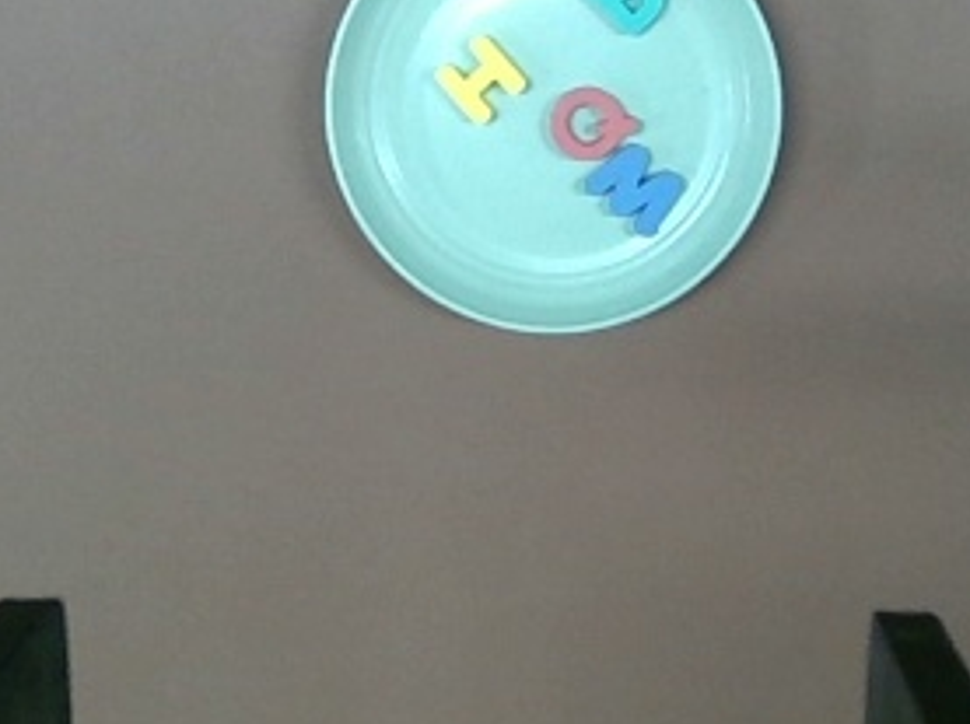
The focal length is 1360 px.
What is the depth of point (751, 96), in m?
0.60
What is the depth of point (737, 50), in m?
0.60
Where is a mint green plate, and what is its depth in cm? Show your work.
Location: (481, 211)
Endpoints: (327, 106), (779, 106)
Apparent size = 779 - 327 = 452 px
True size ≈ 19.8 cm
Distance = focal length × true size / apparent size = 1360 × 19.8 / 452 = 59.6 cm
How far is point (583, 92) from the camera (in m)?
0.61
